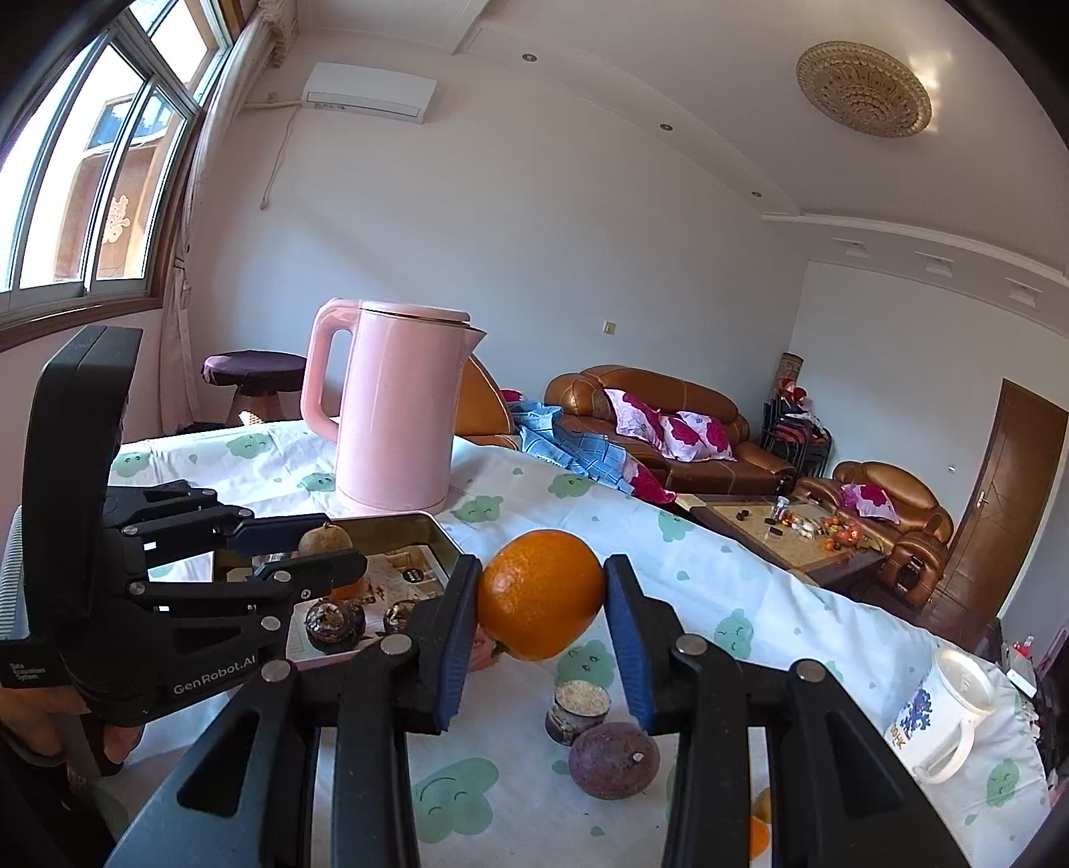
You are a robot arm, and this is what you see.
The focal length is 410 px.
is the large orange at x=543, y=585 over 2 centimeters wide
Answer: Yes
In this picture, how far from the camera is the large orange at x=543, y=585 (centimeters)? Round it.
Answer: 10
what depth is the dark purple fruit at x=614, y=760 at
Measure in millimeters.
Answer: 169
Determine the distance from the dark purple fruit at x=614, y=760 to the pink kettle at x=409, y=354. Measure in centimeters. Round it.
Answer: 37
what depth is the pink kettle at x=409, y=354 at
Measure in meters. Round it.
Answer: 0.38
